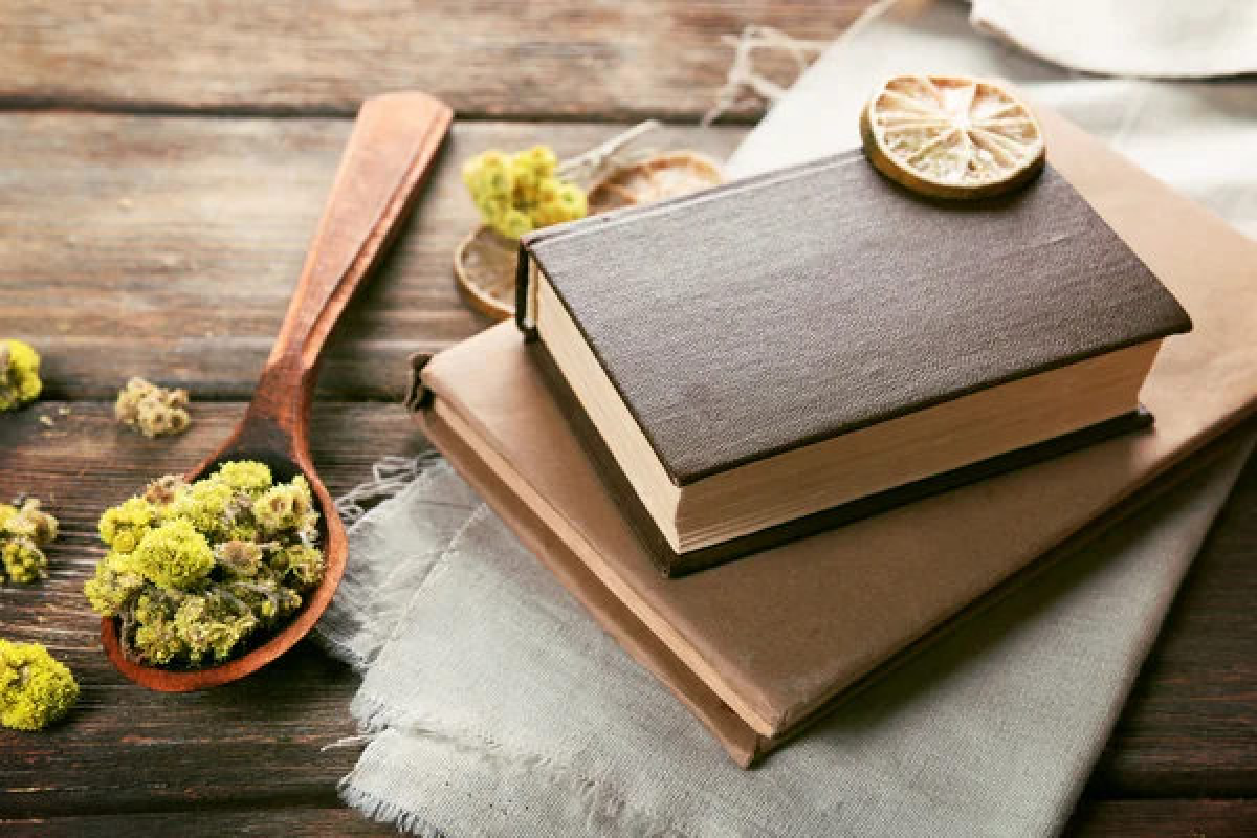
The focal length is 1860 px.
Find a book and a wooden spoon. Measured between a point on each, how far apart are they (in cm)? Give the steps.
Book: pixel (832, 346), depth ≈ 43.5 cm
Wooden spoon: pixel (302, 340), depth ≈ 49.4 cm
Gap across the image ≈ 13.4 cm
Depth gap = 49.4 − 43.5 = 5.9 cm
Distance = √(gap across the image² + depth gap²) = √(13.4² + 5.9²) = 14.6 cm
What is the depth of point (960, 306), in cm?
44.4
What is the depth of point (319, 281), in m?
0.508
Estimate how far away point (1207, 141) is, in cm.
56.9
